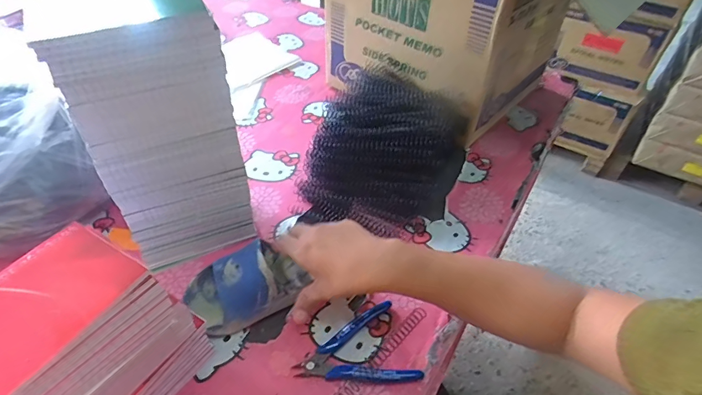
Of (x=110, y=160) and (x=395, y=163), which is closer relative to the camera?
(x=110, y=160)

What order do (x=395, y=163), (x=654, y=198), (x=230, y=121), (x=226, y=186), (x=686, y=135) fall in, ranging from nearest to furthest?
(x=230, y=121) → (x=226, y=186) → (x=395, y=163) → (x=686, y=135) → (x=654, y=198)

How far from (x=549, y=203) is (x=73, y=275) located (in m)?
1.830

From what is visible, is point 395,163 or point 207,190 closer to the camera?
point 207,190

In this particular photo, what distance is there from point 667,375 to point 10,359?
393mm

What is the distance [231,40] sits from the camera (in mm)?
952

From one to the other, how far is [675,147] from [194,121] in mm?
1847

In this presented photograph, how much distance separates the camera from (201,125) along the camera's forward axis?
0.405 m

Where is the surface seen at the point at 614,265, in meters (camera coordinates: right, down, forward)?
(0.979, 0.252, 1.556)

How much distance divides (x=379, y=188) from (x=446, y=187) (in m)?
0.096

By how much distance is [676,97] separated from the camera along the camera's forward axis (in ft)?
4.933

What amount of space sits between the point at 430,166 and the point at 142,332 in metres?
0.377

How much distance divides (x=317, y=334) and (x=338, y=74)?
1.599ft

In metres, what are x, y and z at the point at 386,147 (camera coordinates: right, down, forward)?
(0.047, -0.066, 0.560)

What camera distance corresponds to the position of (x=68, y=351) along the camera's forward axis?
0.266 m

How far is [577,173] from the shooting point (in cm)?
192.1

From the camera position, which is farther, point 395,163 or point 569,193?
point 569,193

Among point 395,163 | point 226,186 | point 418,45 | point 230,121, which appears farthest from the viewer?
point 418,45

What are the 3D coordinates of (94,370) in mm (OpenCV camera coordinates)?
(-180, 121, 293)

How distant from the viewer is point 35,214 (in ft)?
1.520

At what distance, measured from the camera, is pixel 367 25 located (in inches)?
26.09

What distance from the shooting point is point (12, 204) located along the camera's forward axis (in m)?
0.445

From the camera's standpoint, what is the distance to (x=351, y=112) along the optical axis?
1.959 ft
